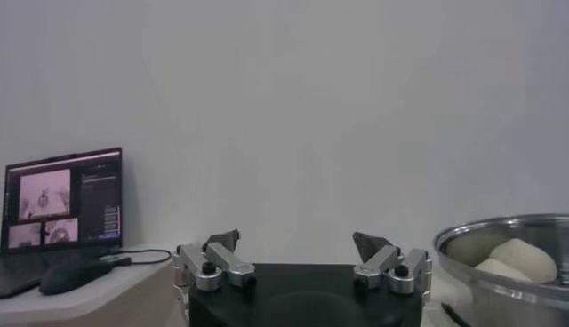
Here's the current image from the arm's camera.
Let me check the distance from pixel (108, 239) to pixel (100, 20). (in cm) Roughly is fine.
=> Looks like 60 cm.
Does pixel (443, 147) fall at a range of less than 40 cm from the camera? Return a boolean.
=> false
Can you estimate how far pixel (91, 140) is from pixel (411, 99), in cm? Roughly is fine.
=> Just about 85 cm.
